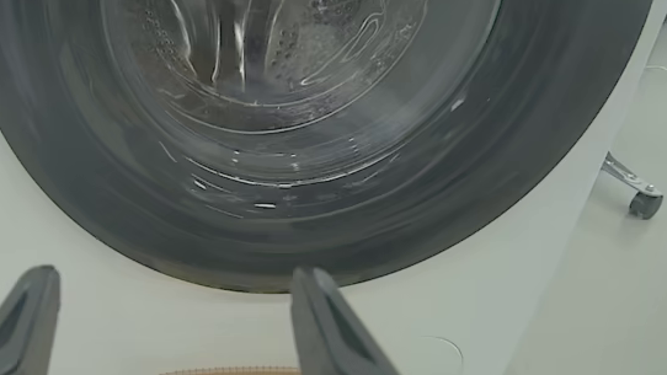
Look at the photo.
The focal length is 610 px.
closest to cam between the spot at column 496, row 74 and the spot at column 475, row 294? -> spot at column 496, row 74
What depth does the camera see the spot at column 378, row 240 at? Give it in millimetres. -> 524
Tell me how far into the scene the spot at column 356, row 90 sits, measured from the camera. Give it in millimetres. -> 526
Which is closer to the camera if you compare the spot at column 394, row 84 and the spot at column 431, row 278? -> spot at column 394, row 84
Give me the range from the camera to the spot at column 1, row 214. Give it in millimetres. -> 455
